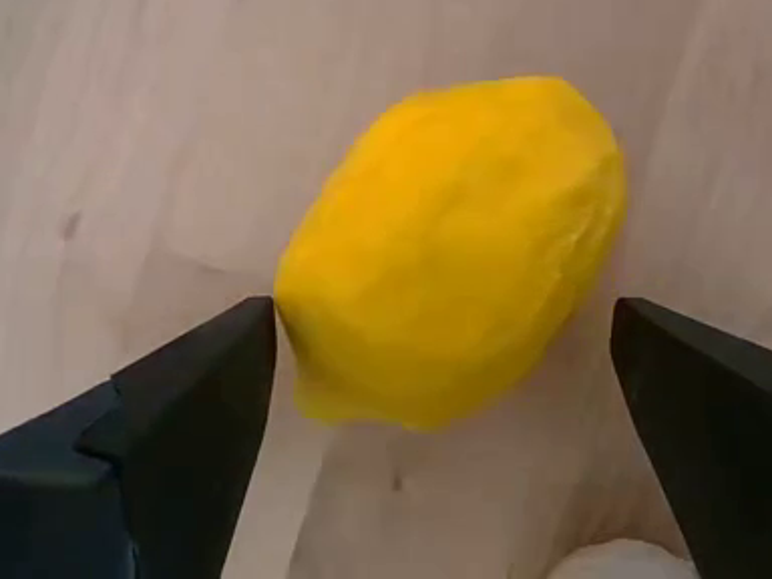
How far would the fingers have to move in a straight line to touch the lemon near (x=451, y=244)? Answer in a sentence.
Right now, the lemon near (x=451, y=244) is 1.0 inches from the gripper tips.
